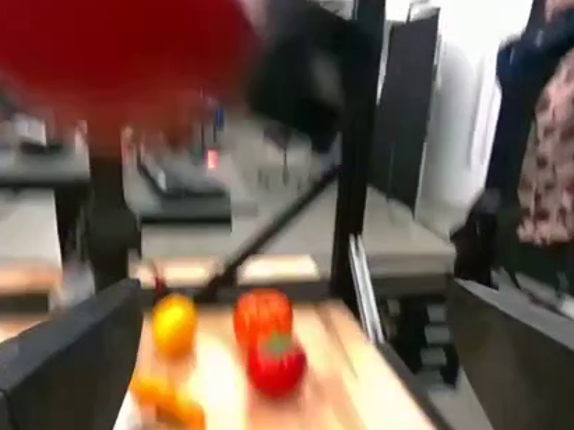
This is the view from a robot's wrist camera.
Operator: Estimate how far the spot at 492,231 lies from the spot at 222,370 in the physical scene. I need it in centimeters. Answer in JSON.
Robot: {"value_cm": 50.0}
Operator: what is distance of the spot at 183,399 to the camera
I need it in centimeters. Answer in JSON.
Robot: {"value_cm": 45.4}
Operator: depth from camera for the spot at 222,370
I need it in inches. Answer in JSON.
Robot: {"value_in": 21.4}
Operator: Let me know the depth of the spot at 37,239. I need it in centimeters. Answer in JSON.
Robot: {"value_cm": 292.6}
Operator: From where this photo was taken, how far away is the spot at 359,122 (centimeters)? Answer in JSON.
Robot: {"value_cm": 64.7}
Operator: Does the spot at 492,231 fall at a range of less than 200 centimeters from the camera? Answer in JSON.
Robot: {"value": true}
